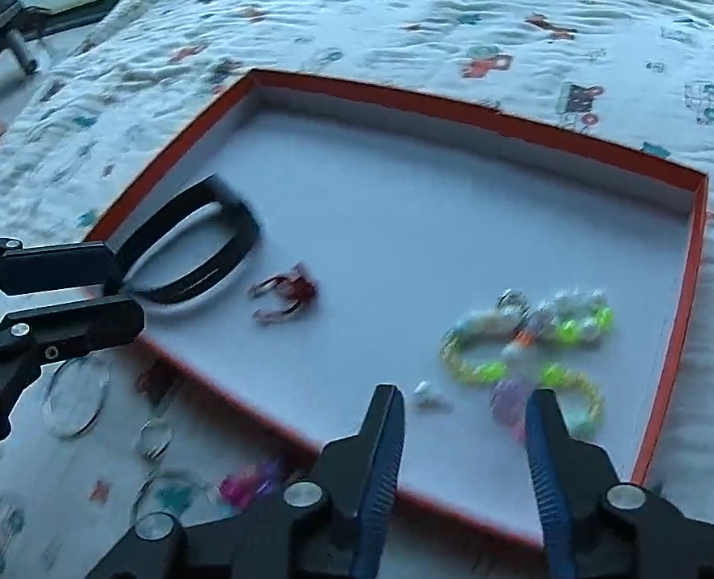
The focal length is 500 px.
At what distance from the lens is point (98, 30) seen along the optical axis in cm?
51.8

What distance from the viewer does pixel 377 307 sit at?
229 millimetres

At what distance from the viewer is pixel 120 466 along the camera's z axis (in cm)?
21.3

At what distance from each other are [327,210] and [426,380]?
11.4 cm

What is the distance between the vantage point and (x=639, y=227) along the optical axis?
8.62 inches

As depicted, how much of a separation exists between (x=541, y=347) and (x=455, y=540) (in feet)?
0.284

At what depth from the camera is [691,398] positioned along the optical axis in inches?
6.66

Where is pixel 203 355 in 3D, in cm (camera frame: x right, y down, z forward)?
(-7.7, 3.2, 23.7)

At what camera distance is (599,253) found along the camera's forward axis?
0.217 meters

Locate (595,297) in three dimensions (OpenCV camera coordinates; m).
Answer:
(0.103, 0.004, 0.198)

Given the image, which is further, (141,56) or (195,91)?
(141,56)

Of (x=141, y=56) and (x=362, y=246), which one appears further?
(x=141, y=56)

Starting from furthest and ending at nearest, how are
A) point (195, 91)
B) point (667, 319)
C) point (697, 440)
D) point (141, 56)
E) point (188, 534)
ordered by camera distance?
point (141, 56)
point (195, 91)
point (667, 319)
point (697, 440)
point (188, 534)

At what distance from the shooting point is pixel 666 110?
0.262 m

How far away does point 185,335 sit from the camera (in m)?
0.246

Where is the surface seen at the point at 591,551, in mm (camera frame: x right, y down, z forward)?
(34, 42, 64)

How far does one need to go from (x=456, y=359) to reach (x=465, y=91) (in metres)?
0.194

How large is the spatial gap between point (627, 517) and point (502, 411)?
0.404ft

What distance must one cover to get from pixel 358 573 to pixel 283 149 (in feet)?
0.915

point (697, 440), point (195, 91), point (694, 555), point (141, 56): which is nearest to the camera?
point (694, 555)

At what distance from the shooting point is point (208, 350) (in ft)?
0.779

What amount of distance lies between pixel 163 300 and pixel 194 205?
67mm

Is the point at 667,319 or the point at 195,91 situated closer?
the point at 667,319
